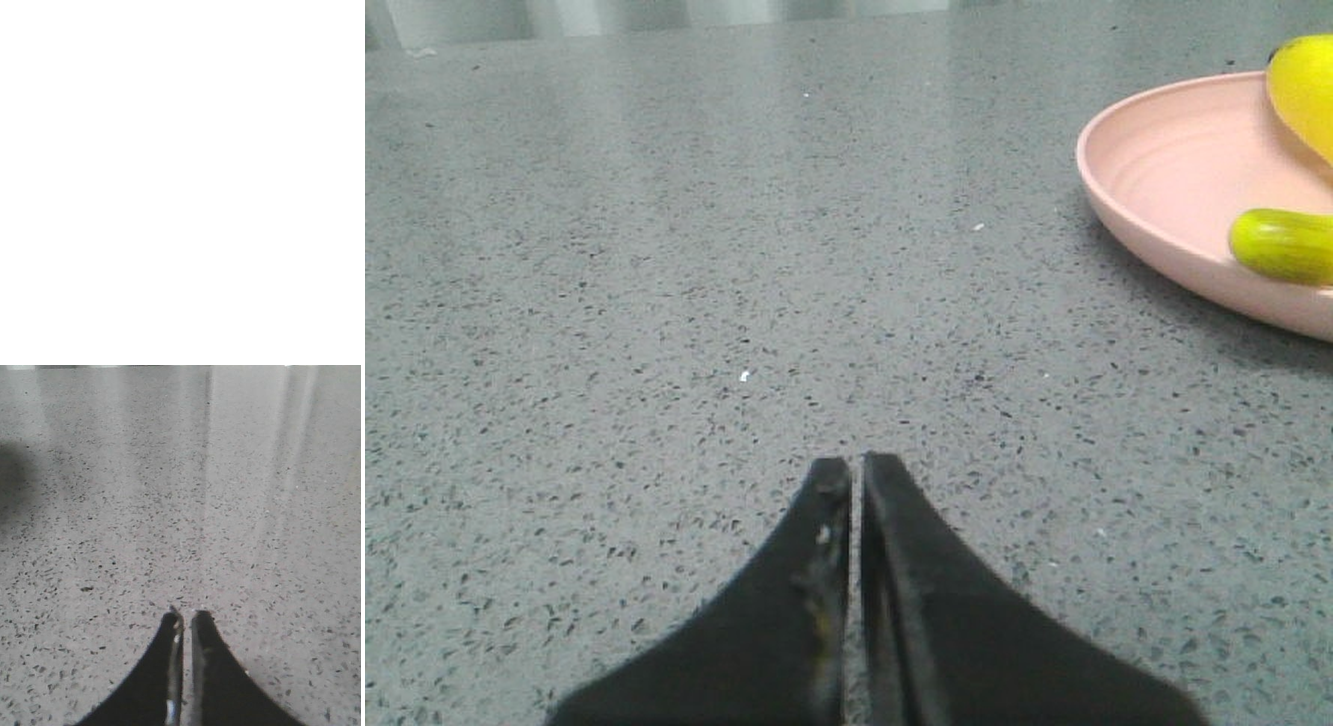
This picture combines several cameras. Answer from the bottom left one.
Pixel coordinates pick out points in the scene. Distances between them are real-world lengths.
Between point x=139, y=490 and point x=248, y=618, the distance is 135 mm.
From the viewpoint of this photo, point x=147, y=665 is 84 mm away.
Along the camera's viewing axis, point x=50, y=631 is 166 mm out.
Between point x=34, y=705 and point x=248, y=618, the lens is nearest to point x=34, y=705.
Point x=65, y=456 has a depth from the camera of 313 mm.
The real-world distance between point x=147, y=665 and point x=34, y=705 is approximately 80 mm.
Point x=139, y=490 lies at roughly 268 mm from the camera.
